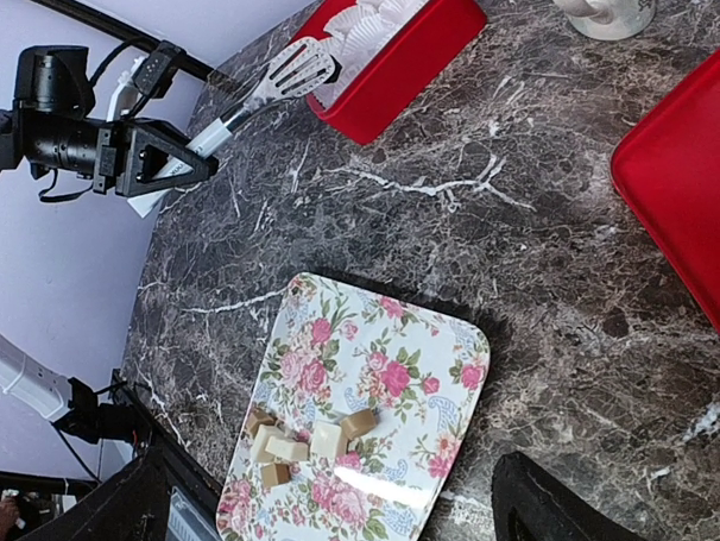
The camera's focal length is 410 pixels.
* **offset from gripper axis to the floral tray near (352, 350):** Right 1.8 cm, then down 10.7 cm.
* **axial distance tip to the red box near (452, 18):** 29.5 cm.
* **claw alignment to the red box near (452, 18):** Right 10.4 cm, then up 15.9 cm.
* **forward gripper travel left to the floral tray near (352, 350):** 20.3 cm.
